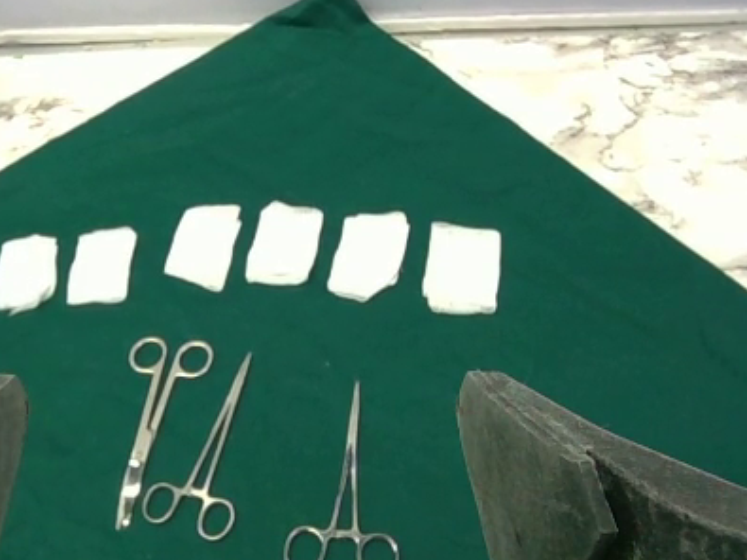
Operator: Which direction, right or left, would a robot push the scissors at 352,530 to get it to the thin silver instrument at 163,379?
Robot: left
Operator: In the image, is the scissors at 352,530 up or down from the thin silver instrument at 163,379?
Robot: down
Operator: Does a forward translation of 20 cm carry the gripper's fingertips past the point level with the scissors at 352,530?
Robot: yes
